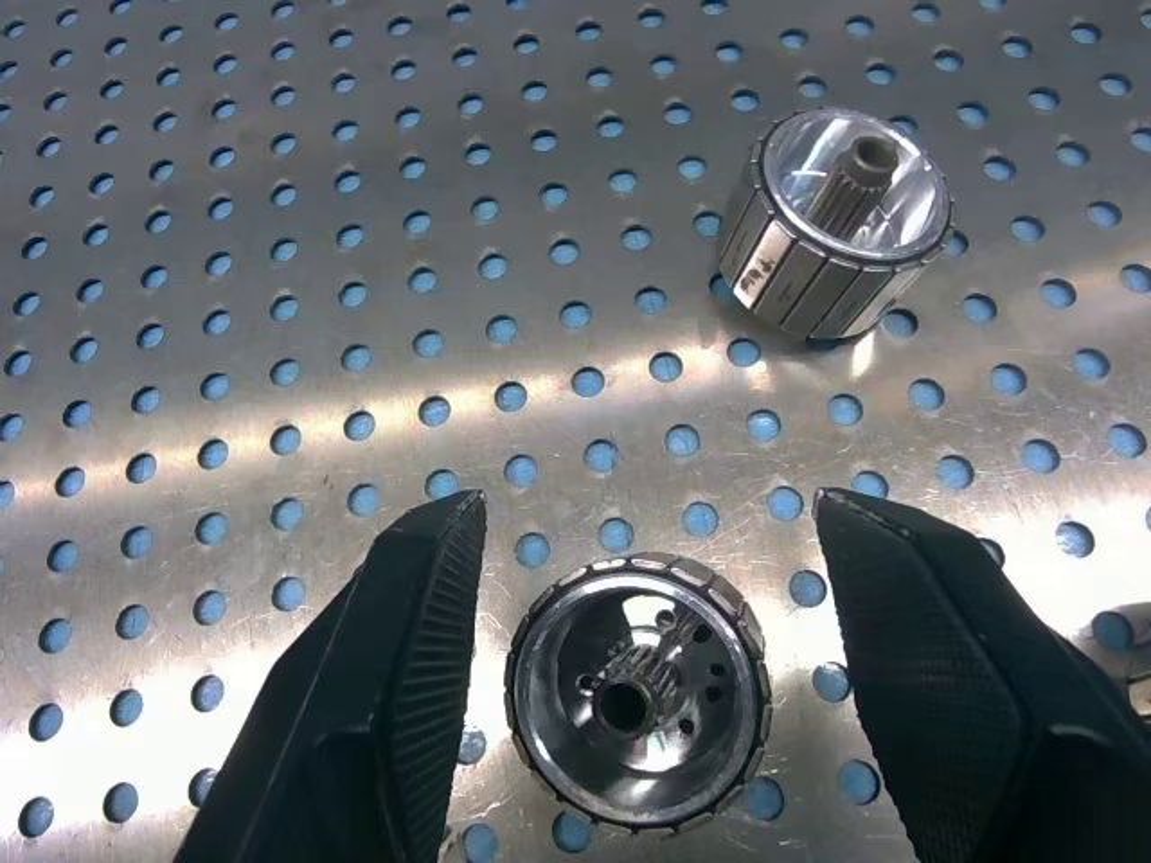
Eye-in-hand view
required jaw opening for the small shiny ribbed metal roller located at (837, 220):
4.4 cm
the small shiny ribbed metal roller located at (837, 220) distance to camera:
14.8 cm
